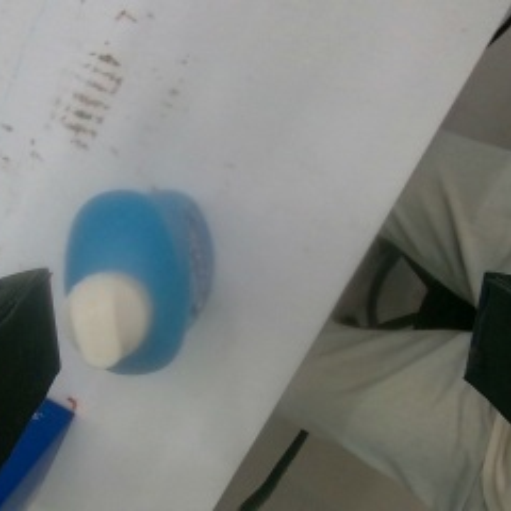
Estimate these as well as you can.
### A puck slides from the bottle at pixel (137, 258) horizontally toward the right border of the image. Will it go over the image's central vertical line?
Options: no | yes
yes

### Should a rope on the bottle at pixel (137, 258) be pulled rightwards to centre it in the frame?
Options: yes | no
yes

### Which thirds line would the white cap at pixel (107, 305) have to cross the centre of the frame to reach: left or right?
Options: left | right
right

